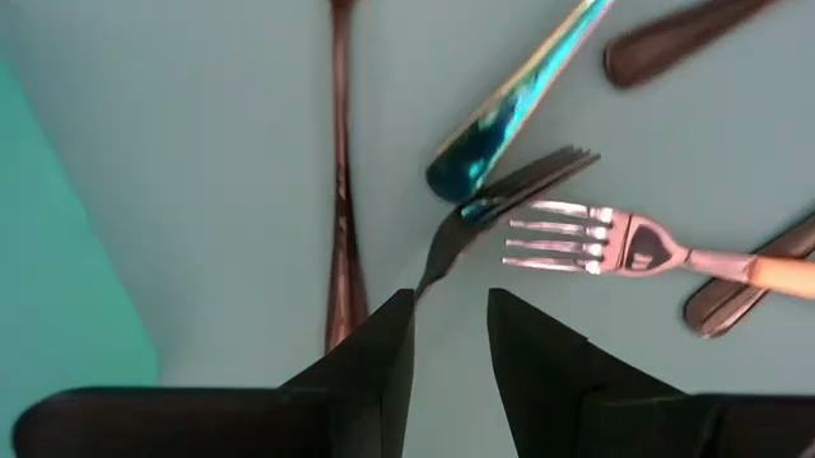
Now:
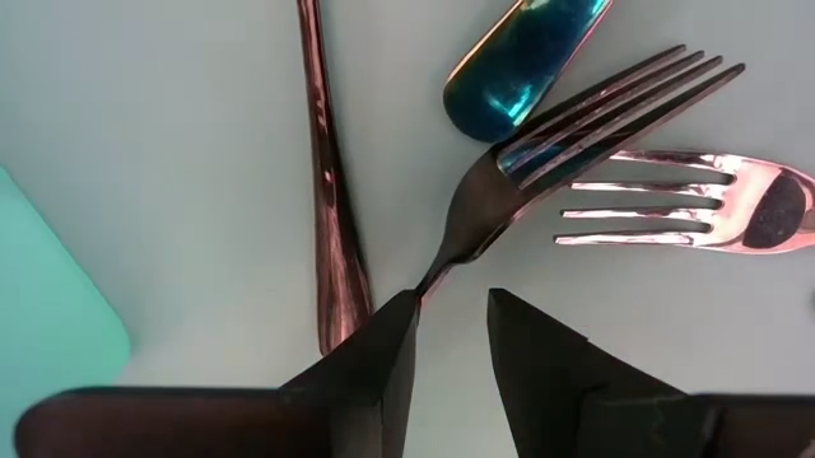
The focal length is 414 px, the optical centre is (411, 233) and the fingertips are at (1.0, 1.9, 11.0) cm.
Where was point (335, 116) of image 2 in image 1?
[351, 184]
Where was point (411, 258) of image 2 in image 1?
[400, 284]
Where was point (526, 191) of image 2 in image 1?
[480, 230]
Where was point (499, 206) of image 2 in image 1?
[461, 242]
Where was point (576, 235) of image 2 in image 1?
[515, 264]
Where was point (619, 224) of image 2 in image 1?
[543, 256]
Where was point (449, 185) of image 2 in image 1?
[428, 233]
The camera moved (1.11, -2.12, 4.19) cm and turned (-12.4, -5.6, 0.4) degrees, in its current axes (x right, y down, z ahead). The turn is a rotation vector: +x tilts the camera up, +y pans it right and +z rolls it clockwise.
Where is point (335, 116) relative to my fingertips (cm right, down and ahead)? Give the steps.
In image 1: (351, 184)
Lens distortion: small
With the camera's turn undone = (351, 184) rotated by (12.4, 5.6, -0.4) degrees = (389, 90)
Parallax in x = 389 − 335 = 54 px
Pixels from centre = 389 − 411 = -22 px
Depth = (focal length × move right − pixels from centre × move ahead) ÷ parallax = (414 × 1.11 − (-22) × 4.19) ÷ 54 = (459.54 − (-92.18)) ÷ 54 = 551.72 ÷ 54 = 10.2 cm
Right of the camera = (x − centre x) × depth ÷ focal length = (335 − 411) × 10.2 ÷ 414 = -1.9 cm
Down from the camera = (y − centre y) × depth ÷ focal length = (116 − 233) × 10.2 ÷ 414 = -2.9 cm
Offset = (right, down, depth) − fingertips = (-1.9, -2.9, 10.2) − (1.0, 1.9, 11.0) = (-2.9, -4.8, -0.8) cm
Between the fingers? no
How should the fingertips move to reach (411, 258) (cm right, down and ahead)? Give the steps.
In image 1: (400, 284)
Lens distortion: small
With the camera's turn undone = (400, 284) rotated by (12.4, 5.6, -0.4) degrees = (441, 194)
Parallax in y = 194 − 258 = -64 px
Pixels from centre = 194 − 233 = -39 px
Depth = (focal length × move down − pixels from centre × move ahead) ÷ parallax = (414 × (-2.12) − (-39) × 4.19) ÷ (-64) = (-877.68 − (-163.41)) ÷ (-64) = -714.27 ÷ (-64) = 11.2 cm
Right of the camera = (x − centre x) × depth ÷ focal length = (411 − 411) × 11.2 ÷ 414 = 0.0 cm
Down from the camera = (y − centre y) × depth ÷ focal length = (258 − 233) × 11.2 ÷ 414 = 0.7 cm
Offset = (right, down, depth) − fingertips = (0.0, 0.7, 11.2) − (1.0, 1.9, 11.0) = (-1.0, -1.2, 0.2) cm
Between the fingers? maybe
